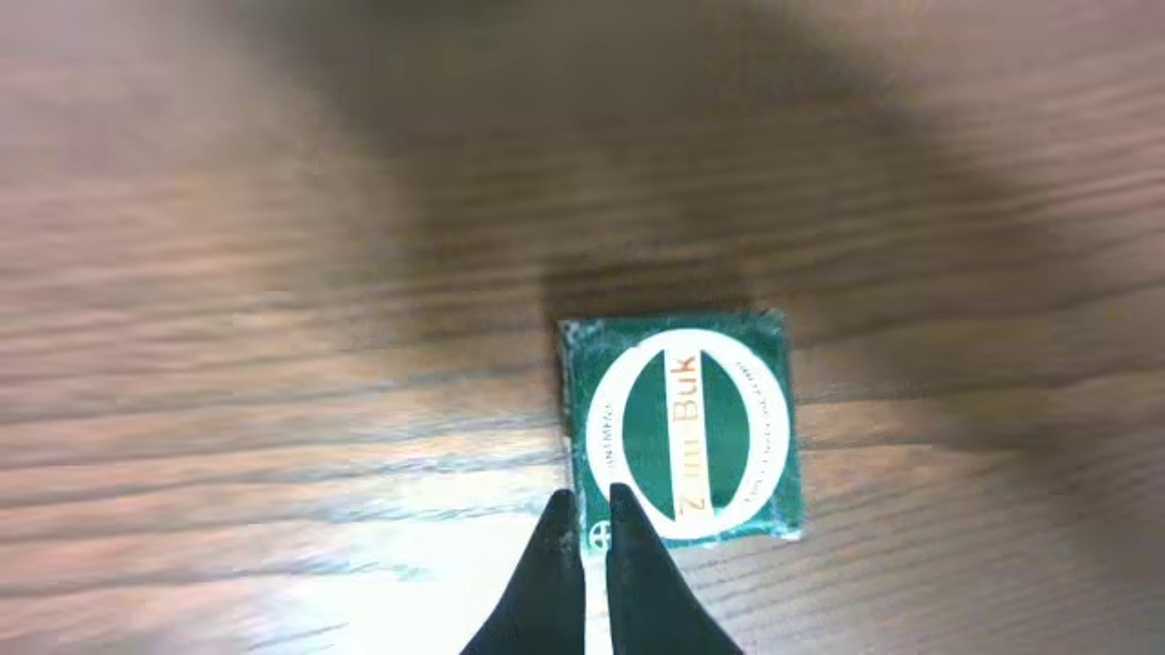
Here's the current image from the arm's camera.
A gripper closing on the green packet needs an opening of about 0.061 metres.
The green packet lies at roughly 0.156 metres from the camera.
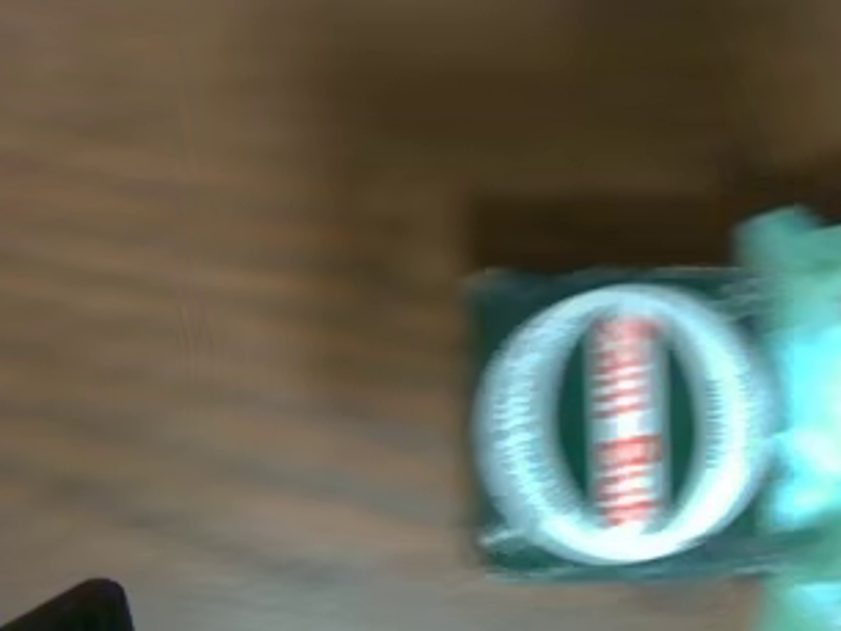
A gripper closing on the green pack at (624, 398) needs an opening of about 0.062 metres.
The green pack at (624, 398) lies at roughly 0.182 metres from the camera.
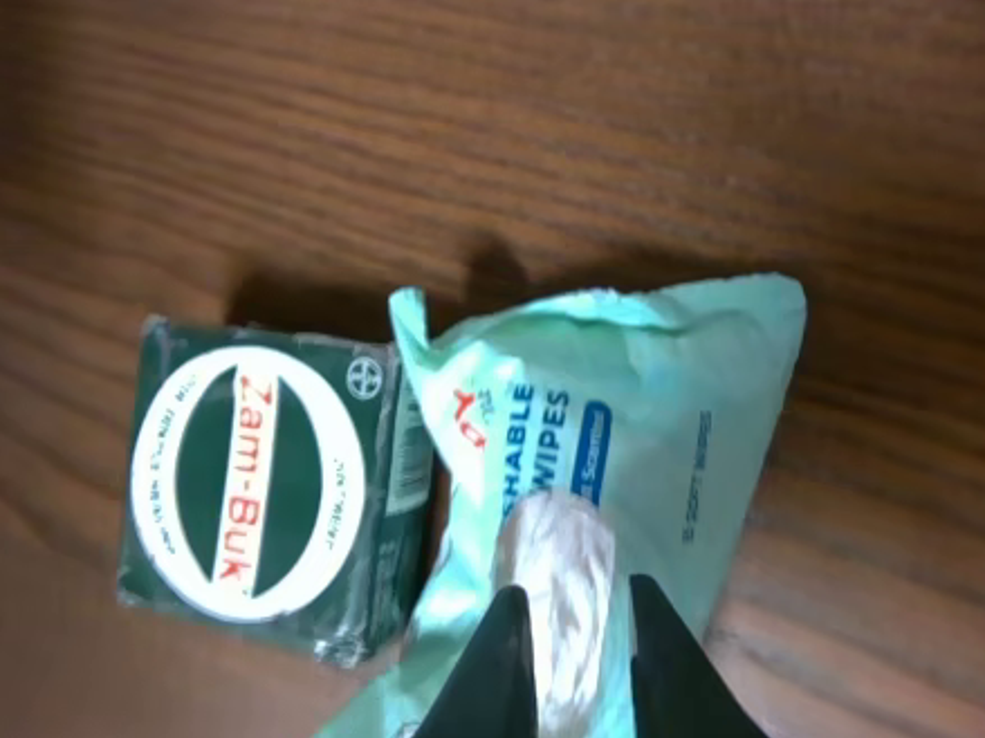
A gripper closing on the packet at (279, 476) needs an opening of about 0.065 metres.
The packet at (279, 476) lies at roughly 0.147 metres from the camera.
